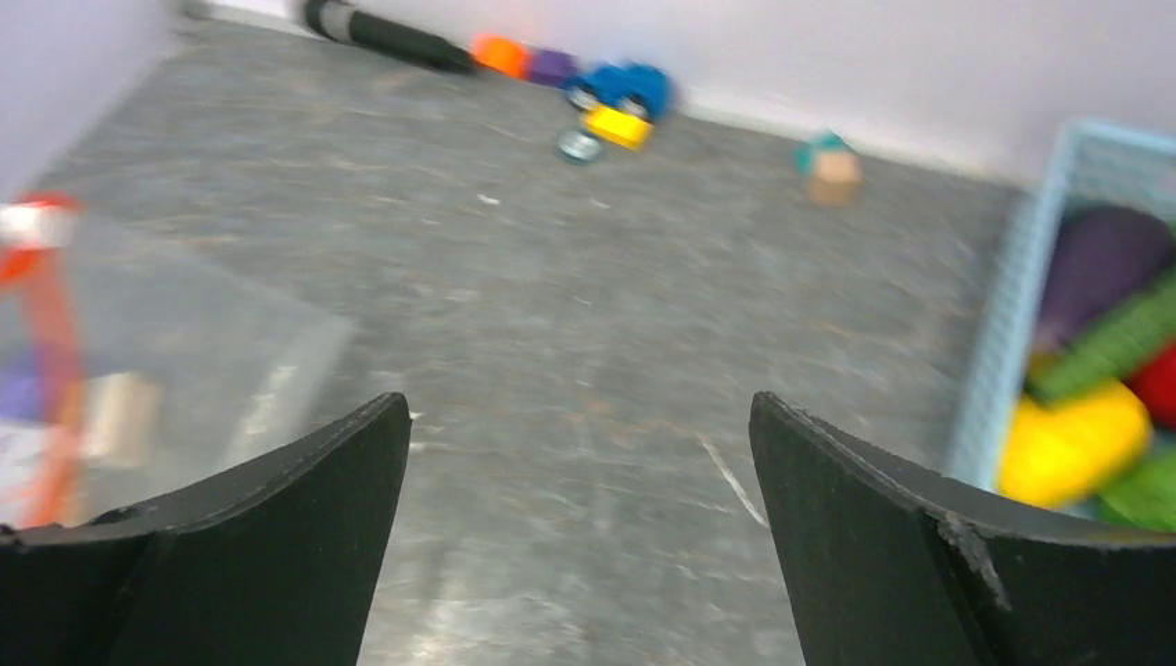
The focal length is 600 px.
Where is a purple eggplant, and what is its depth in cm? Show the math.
Pixel: (1117, 243)
Edges: (1060, 232), (1114, 306)
Apparent size = sqrt((1114 - 1060)^2 + (306 - 232)^2) = 92 px
Physical size: about 5.9 cm
Distance = focal length * physical size / apparent size = 600 * 5.9 / 92 = 38.5 cm
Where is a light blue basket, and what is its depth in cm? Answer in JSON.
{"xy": [1112, 163], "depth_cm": 40.4}
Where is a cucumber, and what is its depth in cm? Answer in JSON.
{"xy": [1129, 336], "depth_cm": 33.6}
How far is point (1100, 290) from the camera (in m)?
0.36
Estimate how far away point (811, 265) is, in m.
0.46
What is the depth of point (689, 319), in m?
0.45
